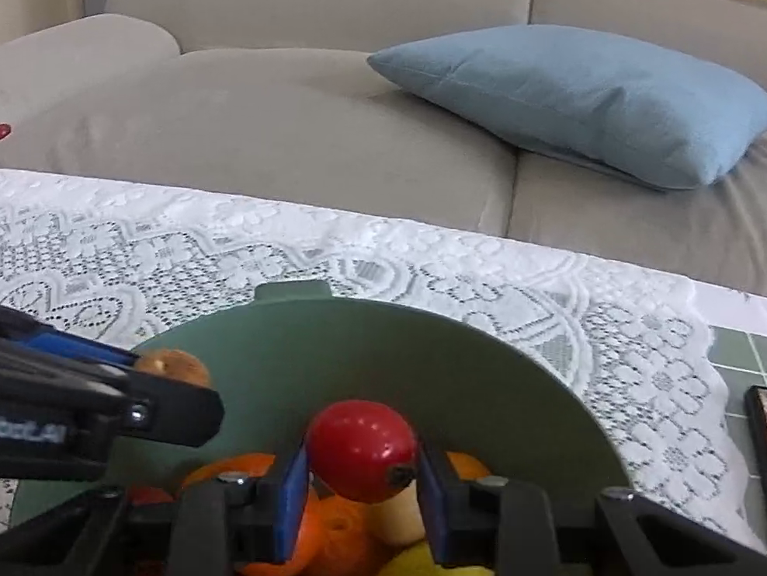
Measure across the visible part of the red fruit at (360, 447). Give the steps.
True span ≈ 2.5 cm
Edge pixels: (352, 499), (368, 401)
Span in the image = √((368 − 352)² + (499 − 401)²) = 99 px
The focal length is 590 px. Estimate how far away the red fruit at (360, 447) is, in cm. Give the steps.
Distance from the camera = focal length × true span / span in the image = 590 × 2.5 / 99 = 14.9 cm
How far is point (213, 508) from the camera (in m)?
0.09
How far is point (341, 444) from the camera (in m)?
0.14
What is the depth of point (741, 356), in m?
0.35
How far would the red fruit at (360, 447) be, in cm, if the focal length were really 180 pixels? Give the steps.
Distance from the camera = focal length × true span / span in the image = 180 × 2.5 / 99 = 4.5 cm
